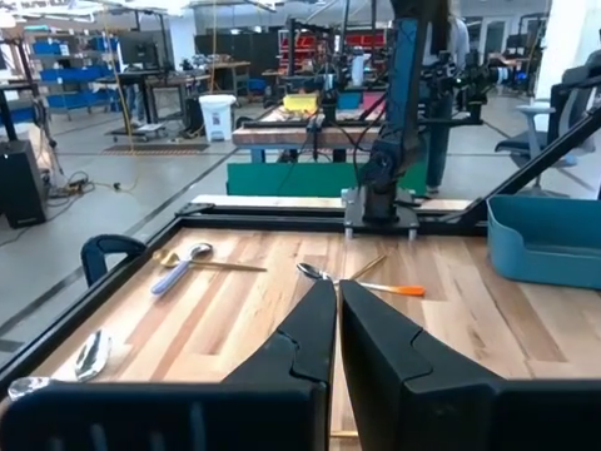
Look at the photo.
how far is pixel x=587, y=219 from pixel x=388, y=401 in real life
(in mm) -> 673 millimeters
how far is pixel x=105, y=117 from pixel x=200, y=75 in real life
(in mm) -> 1731 millimeters
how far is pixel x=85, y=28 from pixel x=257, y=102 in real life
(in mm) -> 2163 millimeters
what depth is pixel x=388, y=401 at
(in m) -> 0.065 meters
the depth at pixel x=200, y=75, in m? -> 5.253 meters
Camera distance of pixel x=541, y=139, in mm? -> 2723 millimeters
